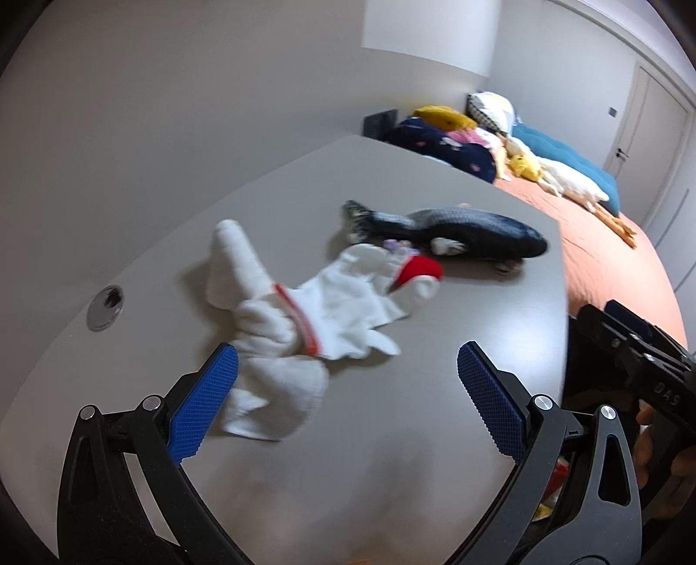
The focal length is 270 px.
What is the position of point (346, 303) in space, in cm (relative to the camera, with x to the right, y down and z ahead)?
(-0.3, 2.4, 23.9)

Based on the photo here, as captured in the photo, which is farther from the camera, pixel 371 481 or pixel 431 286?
pixel 431 286

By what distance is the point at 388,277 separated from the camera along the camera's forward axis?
266 millimetres

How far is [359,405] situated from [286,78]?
44.5 centimetres

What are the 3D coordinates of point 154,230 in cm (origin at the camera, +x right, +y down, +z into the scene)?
(-25.6, -6.1, 28.0)

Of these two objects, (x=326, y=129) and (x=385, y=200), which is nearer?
(x=385, y=200)

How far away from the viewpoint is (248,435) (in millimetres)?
163

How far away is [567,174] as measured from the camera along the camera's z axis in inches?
46.11

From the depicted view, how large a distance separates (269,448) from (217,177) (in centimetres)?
34.7

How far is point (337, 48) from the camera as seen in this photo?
36.5 cm

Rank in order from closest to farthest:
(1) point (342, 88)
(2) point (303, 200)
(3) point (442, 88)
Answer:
(2) point (303, 200) → (1) point (342, 88) → (3) point (442, 88)

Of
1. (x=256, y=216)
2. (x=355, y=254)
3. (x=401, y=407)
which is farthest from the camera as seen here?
(x=256, y=216)

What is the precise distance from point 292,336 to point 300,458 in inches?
3.64

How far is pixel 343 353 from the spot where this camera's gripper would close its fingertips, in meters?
0.061

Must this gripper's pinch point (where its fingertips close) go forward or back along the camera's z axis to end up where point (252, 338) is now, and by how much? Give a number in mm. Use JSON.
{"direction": "forward", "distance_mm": 43}

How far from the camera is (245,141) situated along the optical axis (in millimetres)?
343

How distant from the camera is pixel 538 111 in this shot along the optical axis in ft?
6.100

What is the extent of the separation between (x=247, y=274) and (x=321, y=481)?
170mm

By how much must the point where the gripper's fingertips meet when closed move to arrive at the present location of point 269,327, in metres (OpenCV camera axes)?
(-0.054, 0.000, 0.043)

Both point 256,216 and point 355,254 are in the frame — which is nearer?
point 355,254

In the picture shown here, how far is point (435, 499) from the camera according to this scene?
140 millimetres

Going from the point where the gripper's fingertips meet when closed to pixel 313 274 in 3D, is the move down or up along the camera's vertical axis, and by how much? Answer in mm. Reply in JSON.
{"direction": "up", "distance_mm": 37}

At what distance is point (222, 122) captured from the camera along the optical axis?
290mm

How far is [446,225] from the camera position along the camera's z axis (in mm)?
279

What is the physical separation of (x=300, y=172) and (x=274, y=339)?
33.3cm

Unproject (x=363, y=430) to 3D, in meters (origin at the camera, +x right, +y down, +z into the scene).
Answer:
(0.010, 0.115, 0.178)

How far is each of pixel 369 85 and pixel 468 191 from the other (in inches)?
13.63
